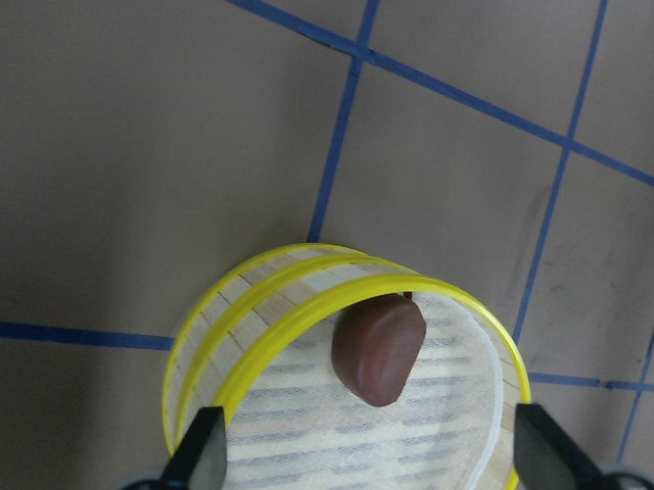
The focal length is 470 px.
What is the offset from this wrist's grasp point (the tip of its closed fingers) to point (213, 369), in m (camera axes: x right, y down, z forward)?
(-0.075, 0.008, 0.092)

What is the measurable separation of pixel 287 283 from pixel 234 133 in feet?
0.39

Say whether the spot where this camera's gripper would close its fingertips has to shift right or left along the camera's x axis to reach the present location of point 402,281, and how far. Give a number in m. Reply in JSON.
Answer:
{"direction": "right", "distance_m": 0.027}

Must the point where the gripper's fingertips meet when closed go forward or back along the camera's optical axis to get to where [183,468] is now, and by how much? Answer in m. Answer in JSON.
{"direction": "back", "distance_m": 0.048}

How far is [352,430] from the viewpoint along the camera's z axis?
301 mm

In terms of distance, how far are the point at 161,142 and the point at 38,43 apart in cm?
8.5

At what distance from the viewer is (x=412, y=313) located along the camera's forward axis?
0.27 metres

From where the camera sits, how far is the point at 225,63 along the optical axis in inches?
12.42

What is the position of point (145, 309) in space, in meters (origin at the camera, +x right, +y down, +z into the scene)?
(-0.125, 0.044, 0.318)

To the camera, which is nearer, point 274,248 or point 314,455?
point 314,455

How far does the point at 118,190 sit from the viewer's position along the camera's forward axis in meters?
0.30

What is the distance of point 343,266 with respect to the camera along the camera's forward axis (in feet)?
0.93

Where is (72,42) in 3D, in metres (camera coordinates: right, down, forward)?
(-0.153, -0.119, 0.277)

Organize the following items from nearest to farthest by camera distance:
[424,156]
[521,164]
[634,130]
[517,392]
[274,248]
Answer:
[517,392], [274,248], [424,156], [521,164], [634,130]

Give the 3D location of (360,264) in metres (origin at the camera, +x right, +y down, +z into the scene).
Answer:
(0.018, 0.013, 0.289)

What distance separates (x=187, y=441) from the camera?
4.87 inches

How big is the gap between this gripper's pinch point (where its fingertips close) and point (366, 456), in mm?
169

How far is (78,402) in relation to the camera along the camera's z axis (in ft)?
1.02

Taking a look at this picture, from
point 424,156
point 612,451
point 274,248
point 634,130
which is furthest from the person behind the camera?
point 612,451

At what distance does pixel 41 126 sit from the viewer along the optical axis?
27.7cm

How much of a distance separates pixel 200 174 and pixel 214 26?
0.10m

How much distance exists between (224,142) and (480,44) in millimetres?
236

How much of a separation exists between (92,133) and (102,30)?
2.42 inches

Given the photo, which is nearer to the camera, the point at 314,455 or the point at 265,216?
the point at 314,455

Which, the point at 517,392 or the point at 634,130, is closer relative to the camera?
the point at 517,392

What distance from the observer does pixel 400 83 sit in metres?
0.37

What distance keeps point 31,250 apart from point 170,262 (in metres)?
0.08
